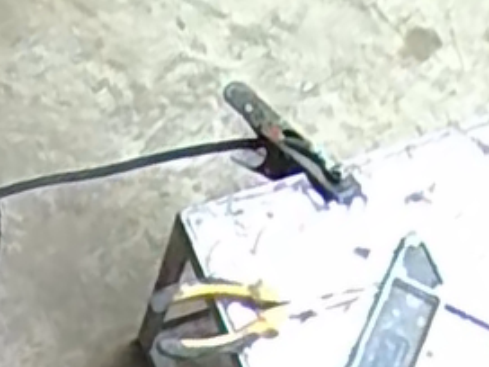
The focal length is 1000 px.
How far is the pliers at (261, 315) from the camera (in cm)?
71.3
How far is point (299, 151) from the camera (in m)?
0.781
